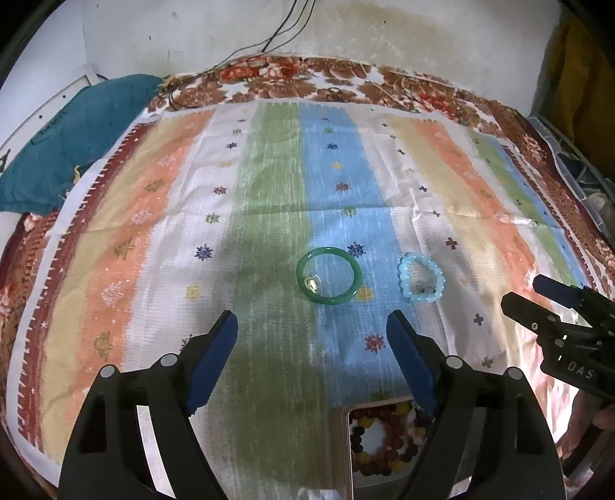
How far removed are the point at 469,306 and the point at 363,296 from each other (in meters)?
0.141

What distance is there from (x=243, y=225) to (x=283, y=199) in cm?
7.0

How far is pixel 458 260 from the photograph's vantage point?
0.916 ft

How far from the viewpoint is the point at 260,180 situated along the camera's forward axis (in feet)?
1.121

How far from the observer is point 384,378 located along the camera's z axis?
20.0 cm

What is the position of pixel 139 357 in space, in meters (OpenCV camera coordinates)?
(-0.180, 0.108, 0.181)

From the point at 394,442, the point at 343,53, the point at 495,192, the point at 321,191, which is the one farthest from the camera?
the point at 343,53

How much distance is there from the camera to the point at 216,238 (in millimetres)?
278

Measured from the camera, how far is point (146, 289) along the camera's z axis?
0.741ft

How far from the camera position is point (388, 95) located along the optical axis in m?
0.587

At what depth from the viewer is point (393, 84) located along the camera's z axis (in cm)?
60.9

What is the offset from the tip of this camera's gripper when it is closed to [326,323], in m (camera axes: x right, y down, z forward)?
(0.015, 0.035, 0.100)

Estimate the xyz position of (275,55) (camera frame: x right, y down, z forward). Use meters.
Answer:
(-0.127, -0.693, 0.604)

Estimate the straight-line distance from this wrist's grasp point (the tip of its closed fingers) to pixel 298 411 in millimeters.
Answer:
115

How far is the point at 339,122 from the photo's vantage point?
1.524ft

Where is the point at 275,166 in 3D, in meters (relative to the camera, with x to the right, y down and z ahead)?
(-0.059, -0.143, 0.363)

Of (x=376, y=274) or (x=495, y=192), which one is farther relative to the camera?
(x=495, y=192)

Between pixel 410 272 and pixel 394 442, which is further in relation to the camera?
pixel 410 272

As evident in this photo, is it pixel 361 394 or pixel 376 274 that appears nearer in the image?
pixel 361 394

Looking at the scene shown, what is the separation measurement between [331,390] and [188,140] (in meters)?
0.501

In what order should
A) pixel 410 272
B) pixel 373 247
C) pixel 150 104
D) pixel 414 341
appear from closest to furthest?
pixel 414 341 < pixel 410 272 < pixel 373 247 < pixel 150 104

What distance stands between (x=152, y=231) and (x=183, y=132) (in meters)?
0.295

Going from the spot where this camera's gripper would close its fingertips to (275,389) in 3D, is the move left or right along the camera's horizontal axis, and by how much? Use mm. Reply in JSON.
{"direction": "left", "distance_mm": 33}

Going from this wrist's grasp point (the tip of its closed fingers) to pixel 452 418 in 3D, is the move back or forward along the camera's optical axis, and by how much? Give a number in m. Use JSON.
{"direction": "back", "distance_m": 0.084}

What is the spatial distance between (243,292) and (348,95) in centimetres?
62.6

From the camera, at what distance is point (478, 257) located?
0.284 m

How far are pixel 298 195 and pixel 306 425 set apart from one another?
28.4cm
